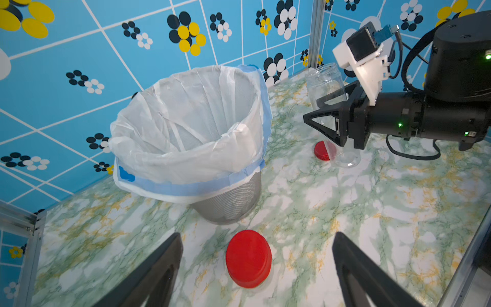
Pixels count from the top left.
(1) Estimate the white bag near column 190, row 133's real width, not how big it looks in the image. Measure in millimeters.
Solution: 257 millimeters.
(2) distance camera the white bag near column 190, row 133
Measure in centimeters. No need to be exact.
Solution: 43 centimeters.
